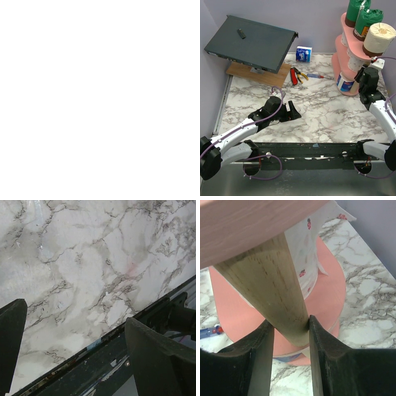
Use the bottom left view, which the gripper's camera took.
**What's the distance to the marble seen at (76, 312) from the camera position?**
Maybe 28.1 cm.

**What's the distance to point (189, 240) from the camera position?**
Maybe 52.3 cm.

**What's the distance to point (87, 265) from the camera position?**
Maybe 27.8 cm.

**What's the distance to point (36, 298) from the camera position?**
Maybe 22.8 cm.

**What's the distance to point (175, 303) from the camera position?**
Maybe 51.9 cm.

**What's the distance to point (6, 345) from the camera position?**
Maybe 10.8 cm.

